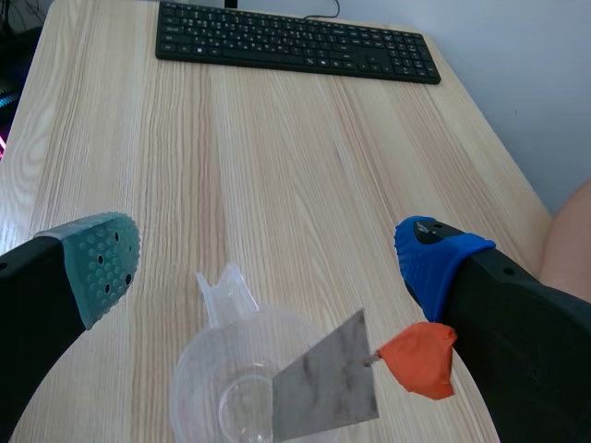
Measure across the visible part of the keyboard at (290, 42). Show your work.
Physical size ≈ 41.2 cm
Edge pixels: (158, 30), (430, 55)
Apparent size = √((430 − 158)² + (55 − 30)²) = 273 px
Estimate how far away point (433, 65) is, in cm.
56.6
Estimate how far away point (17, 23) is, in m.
1.246
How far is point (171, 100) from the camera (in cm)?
42.5
